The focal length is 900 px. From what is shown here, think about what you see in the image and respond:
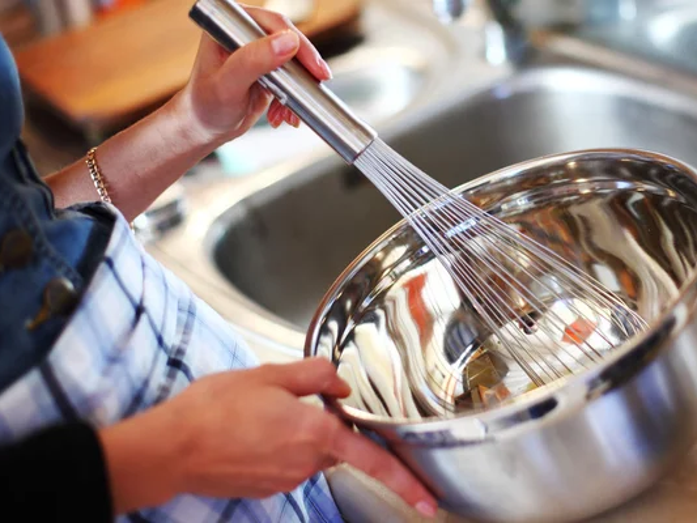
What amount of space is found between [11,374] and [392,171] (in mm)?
216

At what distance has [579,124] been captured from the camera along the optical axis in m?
0.90

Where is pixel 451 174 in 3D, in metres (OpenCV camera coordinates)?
(0.11, -0.09, 0.93)

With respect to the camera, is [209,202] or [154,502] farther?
[209,202]

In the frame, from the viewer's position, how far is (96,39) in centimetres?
117

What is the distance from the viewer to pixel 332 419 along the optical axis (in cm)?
38

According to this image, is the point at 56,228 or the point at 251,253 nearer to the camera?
the point at 56,228

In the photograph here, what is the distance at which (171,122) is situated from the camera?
573 mm

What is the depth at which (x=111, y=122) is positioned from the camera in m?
1.01

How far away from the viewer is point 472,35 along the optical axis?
101 cm

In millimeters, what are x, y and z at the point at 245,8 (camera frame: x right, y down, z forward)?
(-60, -147, 524)

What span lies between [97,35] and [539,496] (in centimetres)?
99

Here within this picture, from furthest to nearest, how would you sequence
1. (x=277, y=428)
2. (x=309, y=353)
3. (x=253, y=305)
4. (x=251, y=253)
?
(x=251, y=253), (x=253, y=305), (x=309, y=353), (x=277, y=428)

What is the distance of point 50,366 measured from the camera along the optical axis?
0.40 metres

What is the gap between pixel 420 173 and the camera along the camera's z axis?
1.58 ft

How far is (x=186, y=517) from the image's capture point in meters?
0.44

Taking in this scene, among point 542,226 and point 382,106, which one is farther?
point 382,106

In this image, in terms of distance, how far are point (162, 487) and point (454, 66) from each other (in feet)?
2.26

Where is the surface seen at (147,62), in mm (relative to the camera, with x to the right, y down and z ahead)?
(-243, -241, 1083)

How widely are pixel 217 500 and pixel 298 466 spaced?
9 centimetres

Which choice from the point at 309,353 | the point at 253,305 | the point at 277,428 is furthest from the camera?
the point at 253,305

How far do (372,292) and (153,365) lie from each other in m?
0.13

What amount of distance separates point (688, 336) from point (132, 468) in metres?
0.23
